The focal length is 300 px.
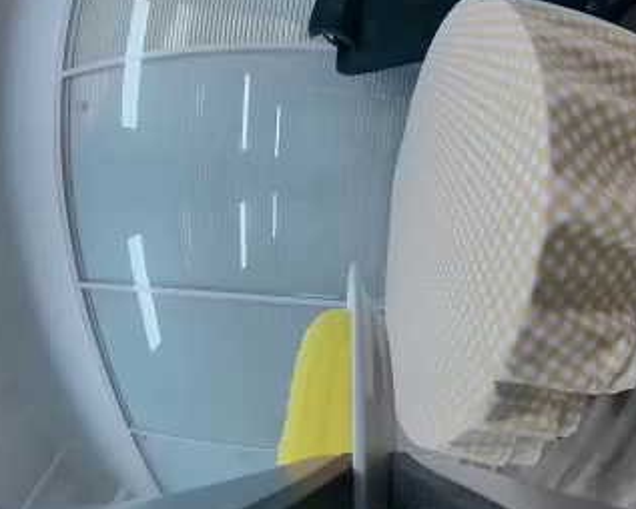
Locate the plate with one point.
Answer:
[358,397]

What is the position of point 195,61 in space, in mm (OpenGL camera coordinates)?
(-527, 817, -1195)

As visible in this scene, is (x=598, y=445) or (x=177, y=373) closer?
(x=598, y=445)

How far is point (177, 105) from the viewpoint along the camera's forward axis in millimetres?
1249

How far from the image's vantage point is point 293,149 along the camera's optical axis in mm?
1252

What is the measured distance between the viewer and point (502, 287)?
0.824 ft

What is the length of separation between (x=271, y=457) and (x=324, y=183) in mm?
1706

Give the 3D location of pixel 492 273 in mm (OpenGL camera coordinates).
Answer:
(178, -15, -280)

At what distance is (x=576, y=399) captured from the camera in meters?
0.221

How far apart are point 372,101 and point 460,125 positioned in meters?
0.838

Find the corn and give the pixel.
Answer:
(315,389)

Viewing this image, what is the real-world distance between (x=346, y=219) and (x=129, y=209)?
40.23 inches

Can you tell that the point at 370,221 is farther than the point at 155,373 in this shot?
No

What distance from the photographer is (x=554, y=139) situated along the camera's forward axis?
198 mm

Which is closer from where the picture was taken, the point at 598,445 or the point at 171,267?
the point at 598,445

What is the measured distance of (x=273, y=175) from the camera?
128.7 centimetres

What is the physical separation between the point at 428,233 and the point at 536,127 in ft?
1.188

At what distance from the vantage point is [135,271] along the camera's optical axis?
4.822 feet

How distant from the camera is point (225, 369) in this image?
156.4 centimetres
